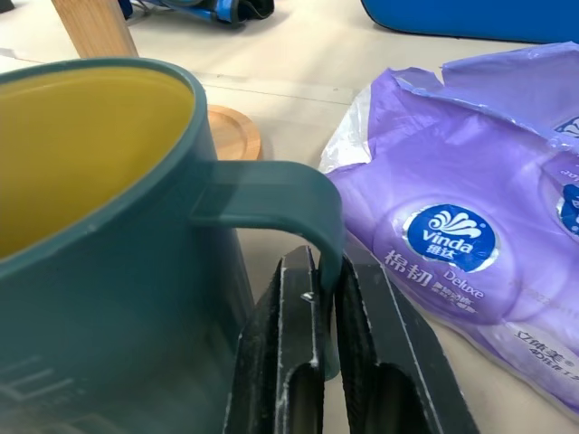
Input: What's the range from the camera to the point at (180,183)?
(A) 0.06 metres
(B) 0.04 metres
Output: (A) 0.06 metres
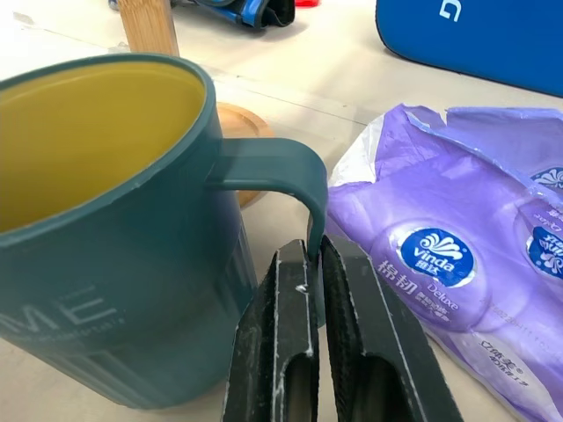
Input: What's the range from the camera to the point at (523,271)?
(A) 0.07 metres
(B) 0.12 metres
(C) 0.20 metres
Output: (B) 0.12 metres
